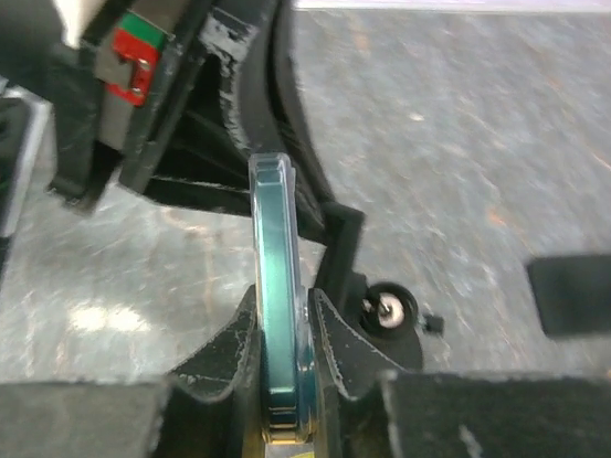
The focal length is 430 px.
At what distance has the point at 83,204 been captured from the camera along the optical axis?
0.483 feet

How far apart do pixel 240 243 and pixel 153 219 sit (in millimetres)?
83

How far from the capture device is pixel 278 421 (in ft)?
0.315

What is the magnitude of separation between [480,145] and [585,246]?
132 millimetres

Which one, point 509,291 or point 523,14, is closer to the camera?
point 509,291

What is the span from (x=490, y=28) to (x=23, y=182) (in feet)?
1.681

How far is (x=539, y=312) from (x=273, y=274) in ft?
1.082

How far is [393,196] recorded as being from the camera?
1.320ft

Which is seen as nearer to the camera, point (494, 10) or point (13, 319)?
point (13, 319)

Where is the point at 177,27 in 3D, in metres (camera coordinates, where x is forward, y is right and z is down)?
(0.083, -0.025, -0.039)

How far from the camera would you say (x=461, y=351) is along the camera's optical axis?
13.76 inches

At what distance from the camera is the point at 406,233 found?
38.8cm

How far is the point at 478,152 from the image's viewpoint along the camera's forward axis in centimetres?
42.4

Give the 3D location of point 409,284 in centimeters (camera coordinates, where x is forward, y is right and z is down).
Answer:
(37.0, 8.9, 4.7)

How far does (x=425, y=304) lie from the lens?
1.194 ft

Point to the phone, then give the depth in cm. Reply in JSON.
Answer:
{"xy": [277, 293], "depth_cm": 10.3}

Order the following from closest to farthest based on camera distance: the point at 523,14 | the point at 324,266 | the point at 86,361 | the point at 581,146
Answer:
the point at 324,266 < the point at 86,361 < the point at 581,146 < the point at 523,14

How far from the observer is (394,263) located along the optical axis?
377 mm
